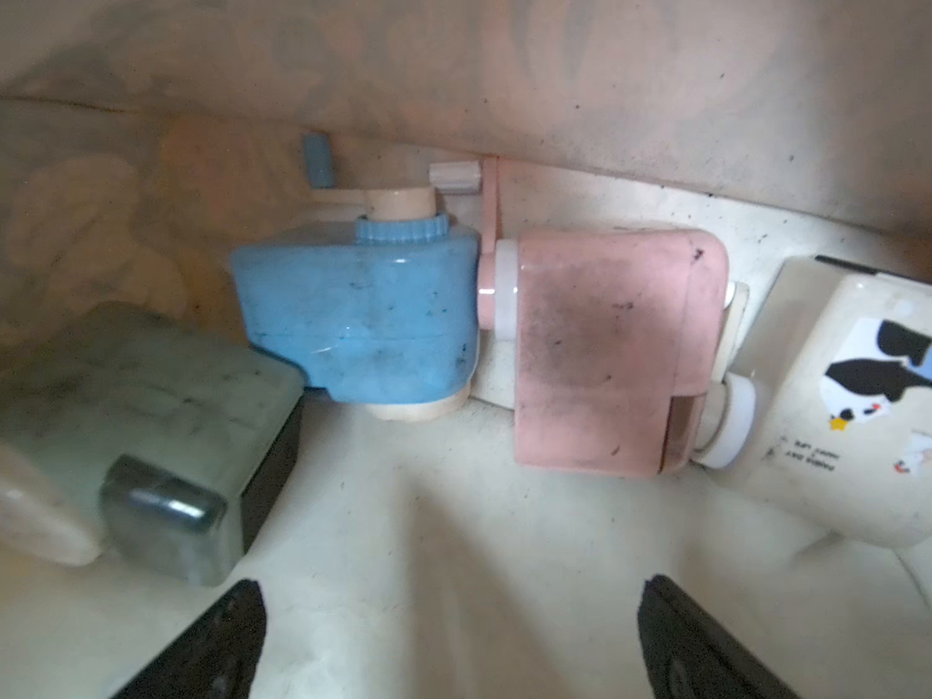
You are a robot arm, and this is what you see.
Give the distance from the end effector fingertips to the penguin sticker at 876,394.
(A) 139 millimeters
(B) 83 millimeters
(C) 49 millimeters
(D) 232 millimeters
A
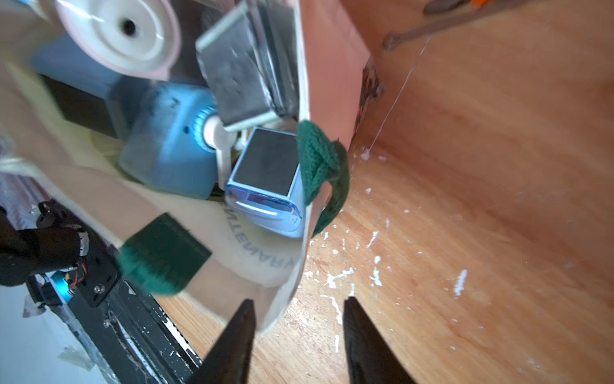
Give the distance from the end effector fingertips to the blue sharpener at 266,179.
(A) 41 millimeters
(B) 22 millimeters
(C) 77 millimeters
(D) 146 millimeters
C
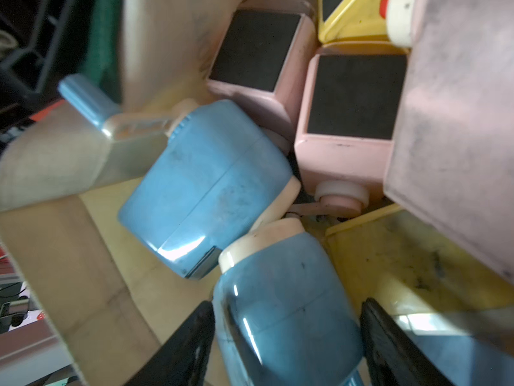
Give the distance from the end effector fingertips to the blue sharpener at 287,334.
16 millimeters
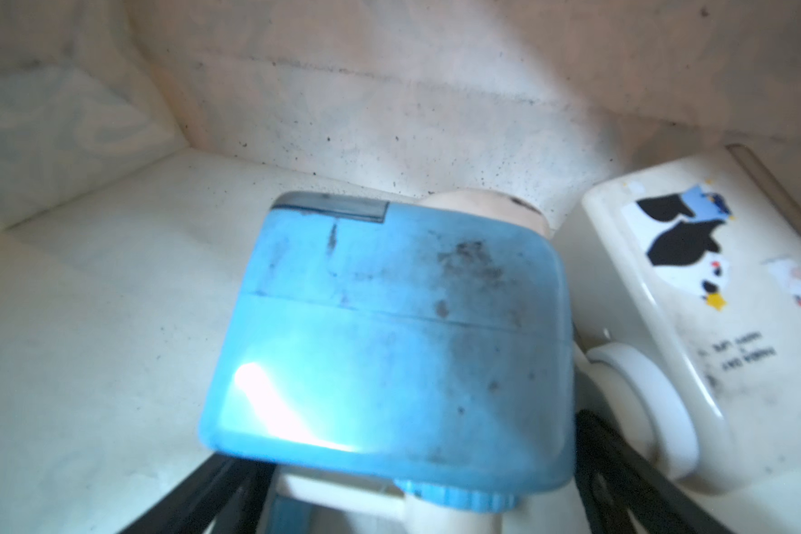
Give the distance from the end effector fingertips to the blue sharpener at 386,330.
(A) 10 millimeters
(B) 92 millimeters
(C) 43 millimeters
(D) 20 millimeters
C
